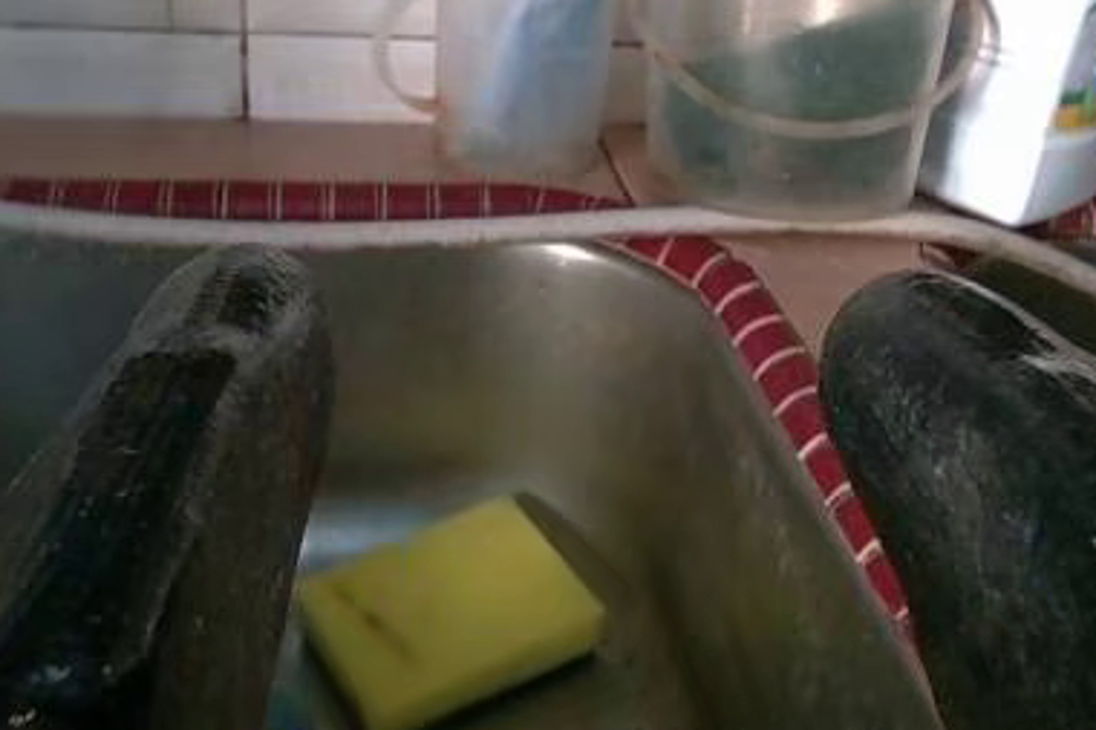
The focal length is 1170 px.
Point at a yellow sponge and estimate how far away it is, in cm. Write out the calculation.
Location: (465, 610)
Opposite edges: (329, 671), (565, 562)
Size in pixels = sqrt((565 - 329)^2 + (671 - 562)^2) = 260 px
Actual size: about 9.4 cm
Distance = focal length * actual size / size in pixels = 1170 * 9.4 / 260 = 42.3 cm
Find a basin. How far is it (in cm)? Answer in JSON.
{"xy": [540, 385], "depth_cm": 44.1}
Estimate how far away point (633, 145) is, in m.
0.461
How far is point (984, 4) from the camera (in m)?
0.420
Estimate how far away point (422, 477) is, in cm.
46.2
